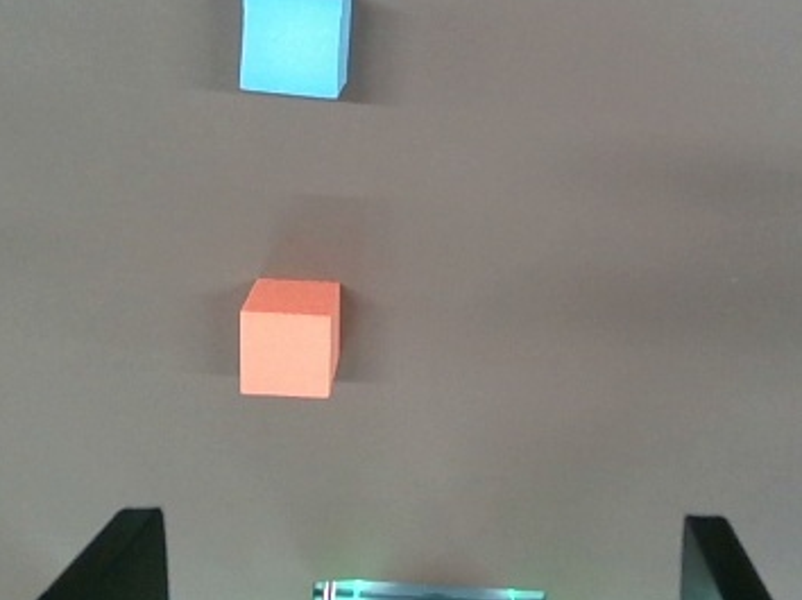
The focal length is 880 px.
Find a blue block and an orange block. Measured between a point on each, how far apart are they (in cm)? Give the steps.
Blue block: pixel (295, 23), depth: about 52.0 cm
Orange block: pixel (291, 318), depth: about 58.3 cm
Gap across the image: about 18.3 cm
Depth gap = 58.3 - 52.0 = 6.3 cm
Straight-line distance = sqrt(gap across the image^2 + depth gap^2) = sqrt(18.3^2 + 6.3^2) = 19.4 cm
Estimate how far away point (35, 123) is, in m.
0.589
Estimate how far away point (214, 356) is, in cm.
65.5
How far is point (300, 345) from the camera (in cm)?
58.9
